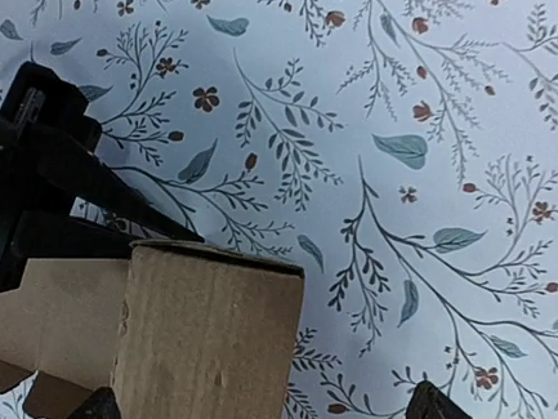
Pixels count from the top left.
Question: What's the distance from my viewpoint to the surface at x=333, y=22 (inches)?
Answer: 9.9in.

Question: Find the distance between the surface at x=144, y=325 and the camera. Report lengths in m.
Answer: 0.138m.

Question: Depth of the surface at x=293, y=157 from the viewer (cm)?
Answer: 25.3cm.

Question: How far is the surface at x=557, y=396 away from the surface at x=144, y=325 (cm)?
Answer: 26.0cm.

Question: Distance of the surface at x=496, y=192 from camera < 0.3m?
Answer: Yes.

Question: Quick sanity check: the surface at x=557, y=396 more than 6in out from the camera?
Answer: Yes.

